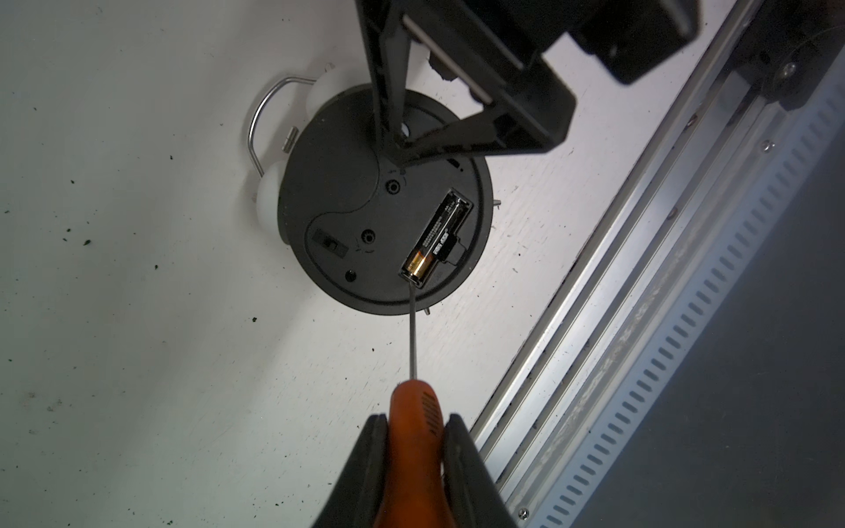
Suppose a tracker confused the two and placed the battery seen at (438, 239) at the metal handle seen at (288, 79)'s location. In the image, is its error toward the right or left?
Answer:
left
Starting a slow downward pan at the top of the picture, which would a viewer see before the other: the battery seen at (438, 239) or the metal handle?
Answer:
the metal handle
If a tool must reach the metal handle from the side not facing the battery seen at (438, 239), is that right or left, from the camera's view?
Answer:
left
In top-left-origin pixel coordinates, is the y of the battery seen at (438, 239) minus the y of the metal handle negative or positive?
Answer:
positive
